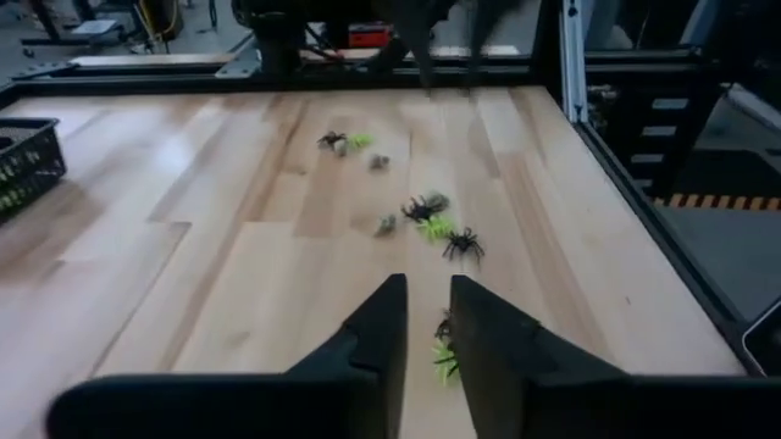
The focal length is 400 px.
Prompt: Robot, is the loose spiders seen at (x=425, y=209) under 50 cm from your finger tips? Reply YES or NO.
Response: YES

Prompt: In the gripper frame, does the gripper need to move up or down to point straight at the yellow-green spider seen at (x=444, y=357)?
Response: down

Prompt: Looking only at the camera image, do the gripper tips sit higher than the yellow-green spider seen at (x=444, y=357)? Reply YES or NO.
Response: YES

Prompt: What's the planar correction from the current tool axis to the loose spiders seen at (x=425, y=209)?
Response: 1.5 cm to the right / 4.5 cm down

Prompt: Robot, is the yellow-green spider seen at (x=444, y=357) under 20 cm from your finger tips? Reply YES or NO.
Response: YES

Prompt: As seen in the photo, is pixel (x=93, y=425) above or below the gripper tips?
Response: below

